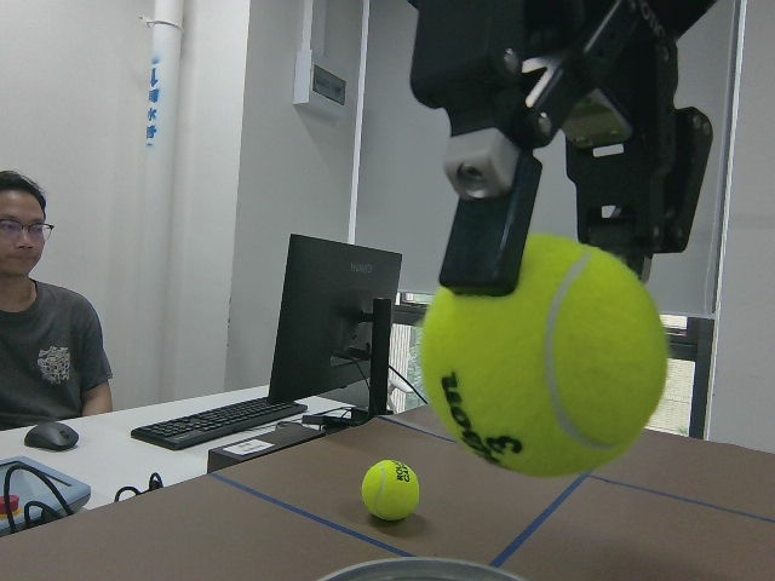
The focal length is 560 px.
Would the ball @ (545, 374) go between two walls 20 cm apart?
yep
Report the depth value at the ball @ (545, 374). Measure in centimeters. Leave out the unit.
15.0
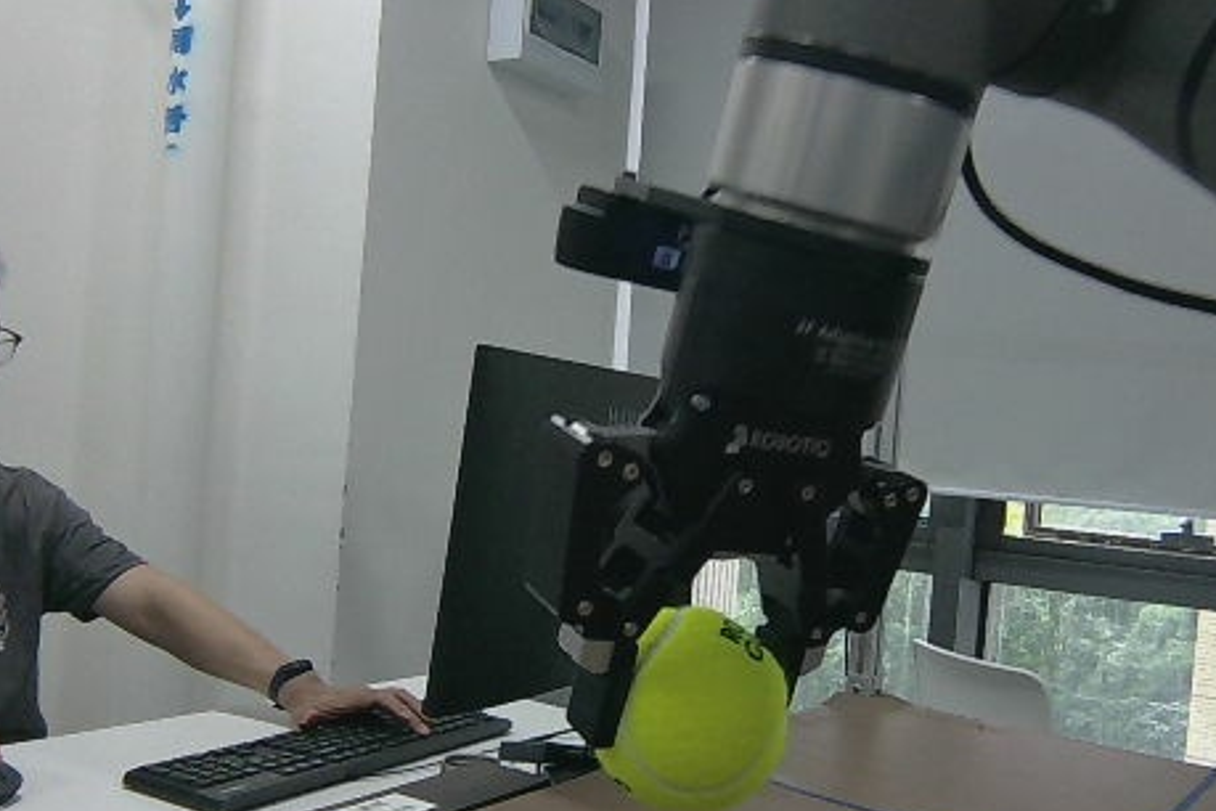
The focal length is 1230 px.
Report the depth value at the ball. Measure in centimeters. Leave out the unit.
40.3
